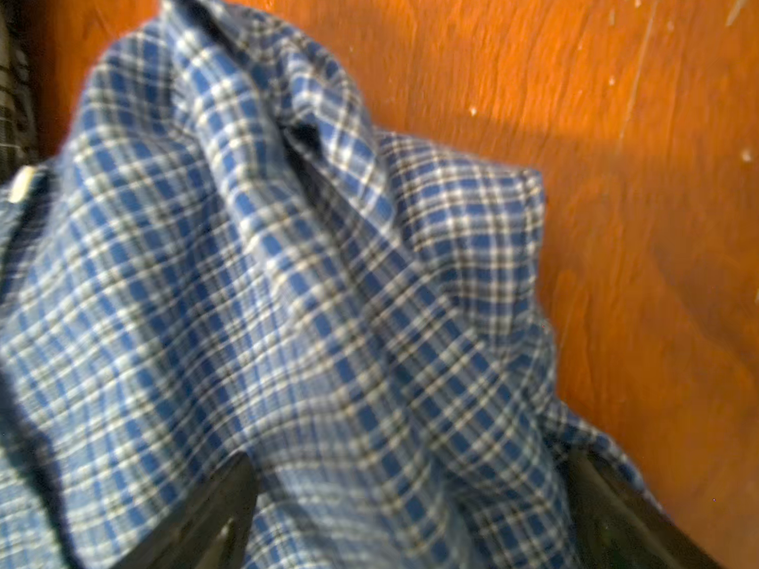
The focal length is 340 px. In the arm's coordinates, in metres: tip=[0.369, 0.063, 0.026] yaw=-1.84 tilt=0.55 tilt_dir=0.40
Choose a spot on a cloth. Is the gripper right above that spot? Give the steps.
Cloth: at (200, 325)
Where the gripper would land: (429, 443)
Error right in the image ≈ -0.048 m
Error up in the image ≈ 0.039 m
Image right, in the arm's axes = (cos(yaw), sin(yaw)) = (cos(-1.84), sin(-1.84)) = (-0.266, -0.964)
Image up, in the arm's axes = (-sin(yaw), cos(yaw)) = (0.964, -0.266)
Move = error right · image right + error up · image up = -0.048 · (-0.266, -0.964) + 0.039 · (0.964, -0.266) = (0.050, 0.036) m
Goal = tip + move = (0.369, 0.063) + (0.050, 0.036) = (0.419, 0.099) m
Length of the move = √(0.050² + 0.036²) = 0.062 m
Lined up (within 0.02 m)? 0.062 ≥ 0.02, so no
